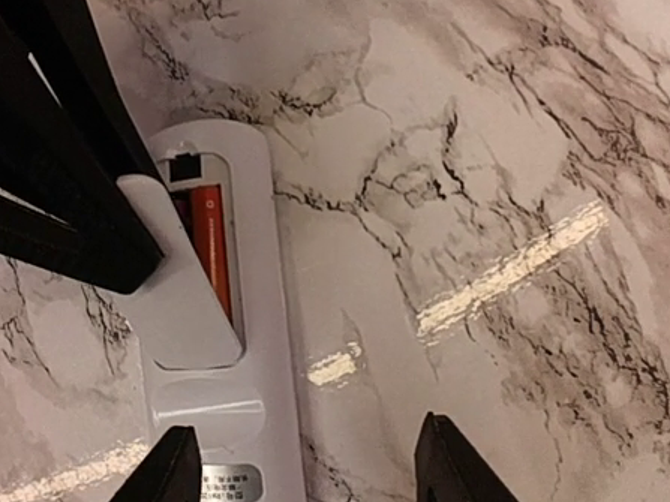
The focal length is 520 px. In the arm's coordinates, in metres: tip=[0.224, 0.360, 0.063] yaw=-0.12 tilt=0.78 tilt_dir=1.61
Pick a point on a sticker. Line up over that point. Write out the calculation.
Sticker: pixel (227, 483)
Where the gripper would land: (334, 410)
Gap right in the picture ≈ -0.027 m
Gap up in the picture ≈ -0.018 m
Picture right, in the arm's axes = (cos(yaw), sin(yaw)) = (cos(-0.12), sin(-0.12)) = (0.993, -0.120)
Picture up, in the arm's axes = (-sin(yaw), cos(yaw)) = (0.120, 0.993)
Move = gap right · picture right + gap up · picture up = -0.027 · (0.993, -0.120) + (-0.018) · (0.120, 0.993) = (-0.029, -0.015) m
Goal = tip + move = (0.224, 0.360) + (-0.029, -0.015) = (0.195, 0.345) m
Length of the move = √((-0.029)² + (-0.015)²) = 0.033 m
Lined up already (within 0.02 m)? 0.033 ≥ 0.02, so no
